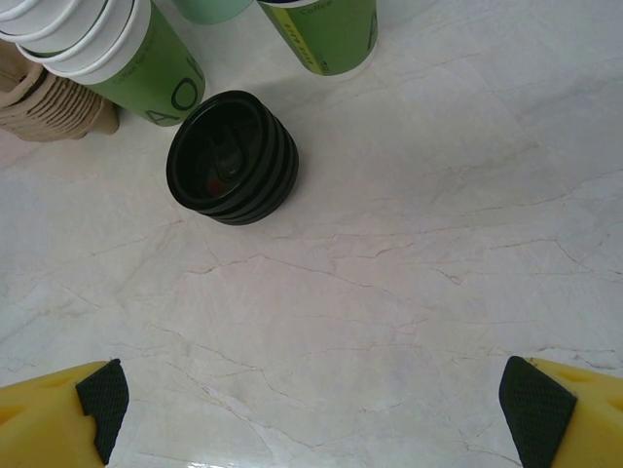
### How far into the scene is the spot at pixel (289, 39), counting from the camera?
0.265 m.

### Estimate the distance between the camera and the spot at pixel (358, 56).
0.282 m.

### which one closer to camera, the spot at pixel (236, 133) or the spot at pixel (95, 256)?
The spot at pixel (236, 133).

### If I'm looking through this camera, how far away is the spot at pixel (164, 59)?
0.277 m.

